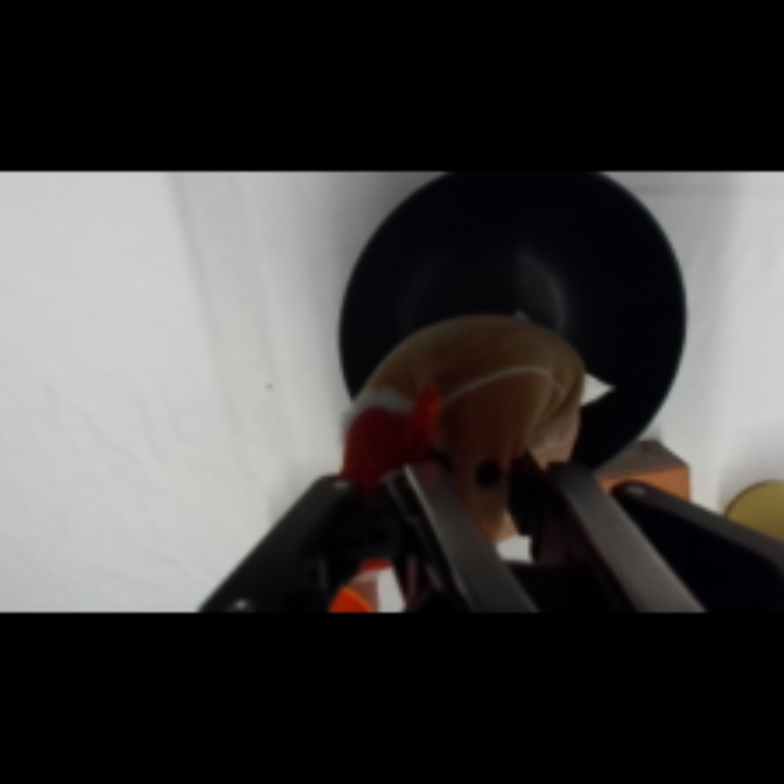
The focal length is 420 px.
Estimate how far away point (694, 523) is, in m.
0.094
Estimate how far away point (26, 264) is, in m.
0.277
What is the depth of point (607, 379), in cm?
25.0
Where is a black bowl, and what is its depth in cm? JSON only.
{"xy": [579, 253], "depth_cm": 24.9}
